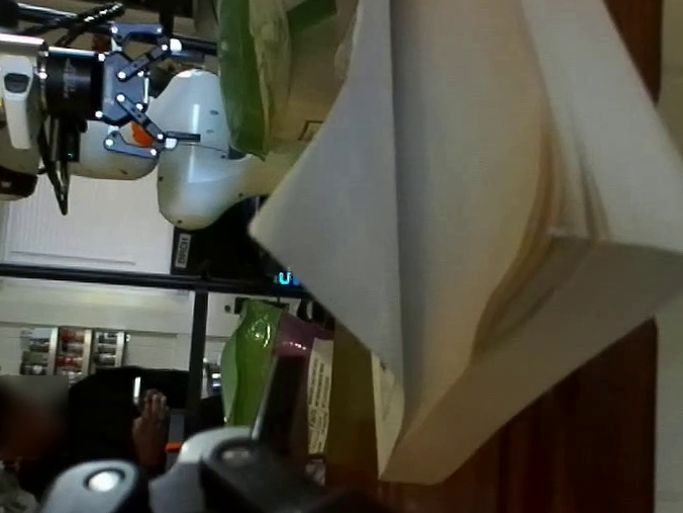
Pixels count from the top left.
**Question:** how far apart the spot at pixel (115, 304) and the spot at pixel (63, 353)
(Unit: centimeters) Roughly is fine.
**Answer:** 26 cm

**Question:** I want to know how far the spot at pixel (197, 287) is from the camera. (Unit: centimeters) Roughly is fine.
**Answer:** 141 cm

**Question:** what is distance between the spot at pixel (479, 305) and the spot at pixel (359, 426)
(Unit: centimeters) Roughly is fine.
**Answer:** 21 cm

**Question:** Order the spot at pixel (633, 120) and the spot at pixel (115, 304) by distance to the camera: which is closest?
**Answer:** the spot at pixel (633, 120)

**Question:** Which is nearer in depth, the spot at pixel (14, 204) or the spot at pixel (359, 426)?
**Answer:** the spot at pixel (359, 426)

**Question:** Tell me which of the spot at pixel (479, 305) and the spot at pixel (63, 353) sits nearer to the lens.
**Answer:** the spot at pixel (479, 305)

**Question:** Determine the distance from the spot at pixel (197, 287) to the spot at pixel (633, 120). (Unit: centimeters) Roughly is fine.
**Answer:** 131 cm

